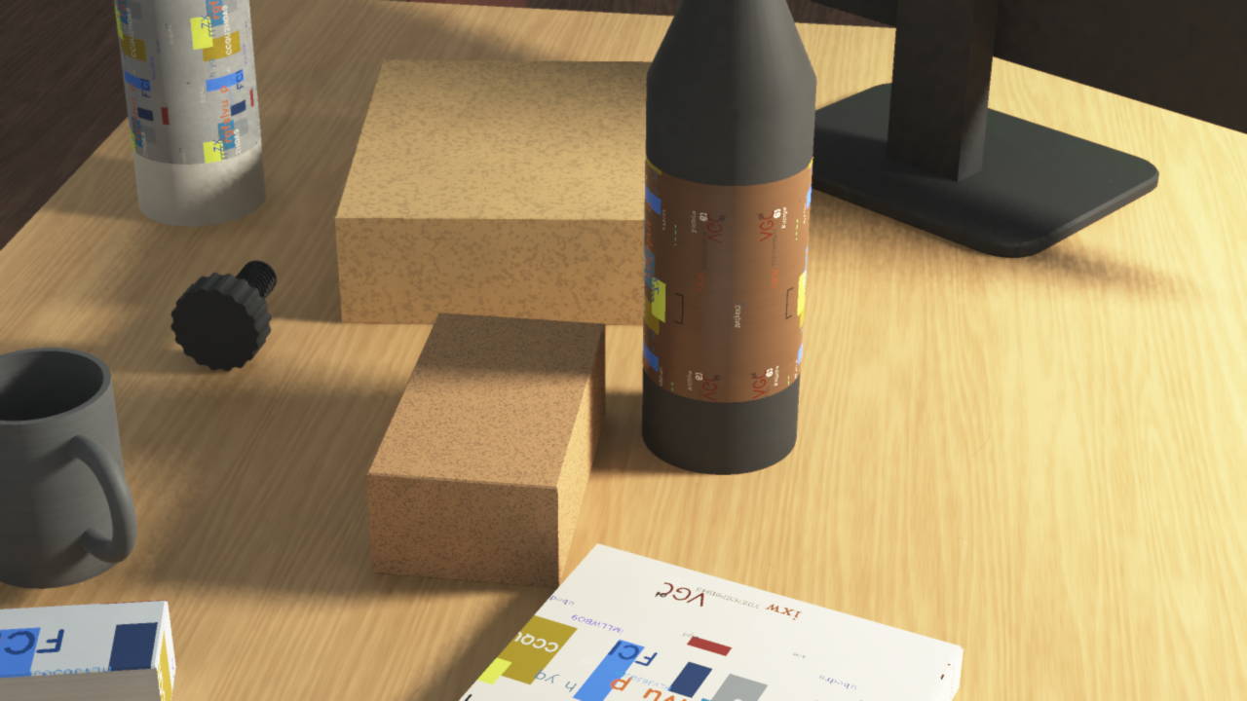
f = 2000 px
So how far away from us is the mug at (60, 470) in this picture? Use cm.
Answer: 84.3 cm
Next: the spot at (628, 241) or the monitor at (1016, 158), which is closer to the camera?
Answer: the spot at (628, 241)
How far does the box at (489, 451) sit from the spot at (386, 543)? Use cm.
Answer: 6.0 cm
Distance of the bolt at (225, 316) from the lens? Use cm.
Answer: 101.9 cm
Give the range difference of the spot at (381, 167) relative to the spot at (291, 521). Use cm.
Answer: 19.1 cm
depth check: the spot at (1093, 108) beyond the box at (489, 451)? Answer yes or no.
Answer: yes
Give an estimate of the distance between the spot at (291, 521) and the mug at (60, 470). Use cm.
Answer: 11.4 cm
